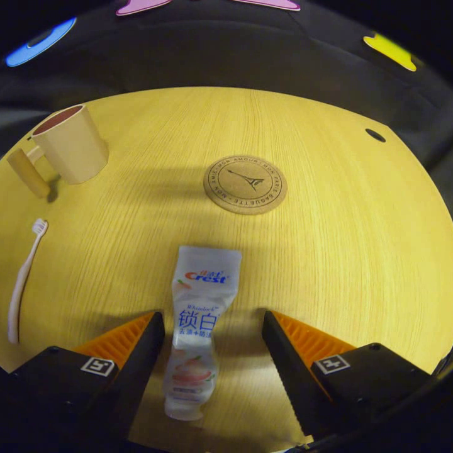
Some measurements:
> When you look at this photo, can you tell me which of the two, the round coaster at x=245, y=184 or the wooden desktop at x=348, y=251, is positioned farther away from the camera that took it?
round coaster
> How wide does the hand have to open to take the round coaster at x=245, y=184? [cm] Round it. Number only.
9
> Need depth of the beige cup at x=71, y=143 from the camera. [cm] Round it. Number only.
17
